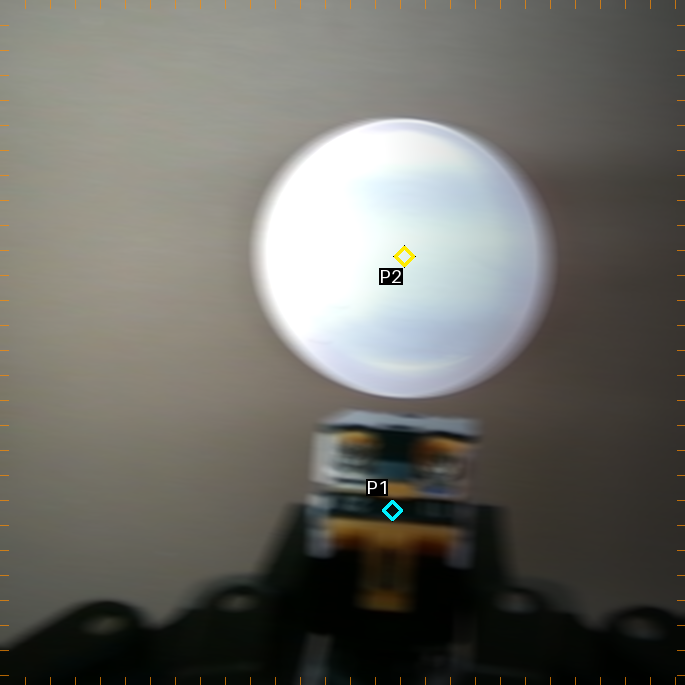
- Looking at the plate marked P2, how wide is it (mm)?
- Approximately 187 millimetres.
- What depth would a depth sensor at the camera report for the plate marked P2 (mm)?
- Approximately 477 millimetres.
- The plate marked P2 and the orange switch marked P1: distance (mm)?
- Approximately 348 millimetres.
